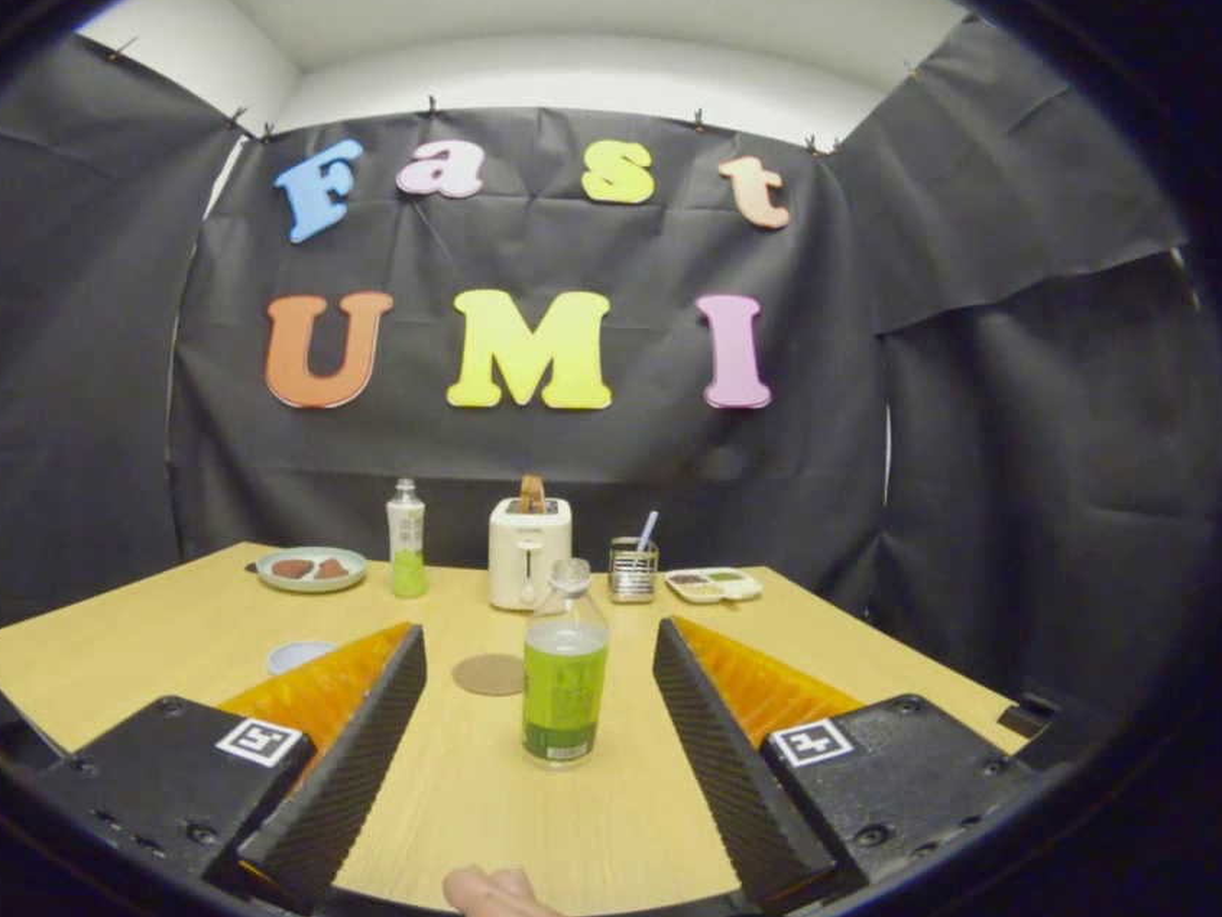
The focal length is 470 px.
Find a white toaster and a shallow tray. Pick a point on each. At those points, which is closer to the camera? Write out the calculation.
White toaster: pixel (530, 551), depth ≈ 66.6 cm
Shallow tray: pixel (713, 585), depth ≈ 73.9 cm
Comparison: 66.6 < 73.9
Closer: white toaster
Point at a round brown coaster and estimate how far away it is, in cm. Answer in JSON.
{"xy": [489, 674], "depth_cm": 45.8}
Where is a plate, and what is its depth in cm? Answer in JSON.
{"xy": [311, 570], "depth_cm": 72.1}
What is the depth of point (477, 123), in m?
1.006
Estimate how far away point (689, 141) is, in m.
1.029
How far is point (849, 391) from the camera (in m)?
0.951
